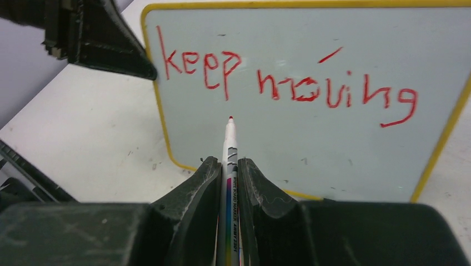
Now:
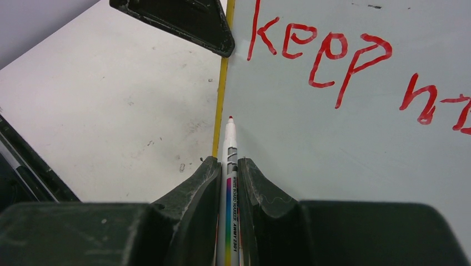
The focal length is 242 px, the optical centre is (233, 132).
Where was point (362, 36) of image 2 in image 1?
[222, 52]
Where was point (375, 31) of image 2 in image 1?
[227, 49]
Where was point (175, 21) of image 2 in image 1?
[111, 65]
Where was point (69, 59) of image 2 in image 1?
[64, 100]
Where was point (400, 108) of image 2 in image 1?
[260, 93]
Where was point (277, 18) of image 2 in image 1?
[175, 50]
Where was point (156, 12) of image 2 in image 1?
[97, 62]
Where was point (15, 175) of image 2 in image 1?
[32, 194]
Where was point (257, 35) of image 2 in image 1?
[168, 63]
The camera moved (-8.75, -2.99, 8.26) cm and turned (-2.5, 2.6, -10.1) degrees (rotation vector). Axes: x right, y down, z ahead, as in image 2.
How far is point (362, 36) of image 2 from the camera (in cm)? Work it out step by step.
Match in image 1: (222, 52)
Lens distortion: small
Corrected for the turn = (222, 52) rotated by (2.5, -2.6, 10.1) degrees = (226, 38)
Disparity in x = 226 − 362 = -136 px
Pixels from centre = 226 − 233 = -7 px
Depth = (focal length × move right − pixels from centre × move ahead) ÷ disparity = (242 × (-8.75) − (-7) × 8.26) ÷ (-136) = (-2117.5 − (-57.82)) ÷ (-136) = -2059.68 ÷ (-136) = 15.1 cm
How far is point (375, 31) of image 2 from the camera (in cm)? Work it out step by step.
Match in image 1: (227, 49)
Lens distortion: small
Corrected for the turn = (227, 49) rotated by (2.5, -2.6, 10.1) degrees = (232, 36)
Disparity in x = 232 − 375 = -143 px
Pixels from centre = 232 − 233 = -1 px
Depth = (focal length × move right − pixels from centre × move ahead) ÷ disparity = (242 × (-8.75) − (-1) × 8.26) ÷ (-143) = (-2117.5 − (-8.26)) ÷ (-143) = -2109.24 ÷ (-143) = 14.7 cm
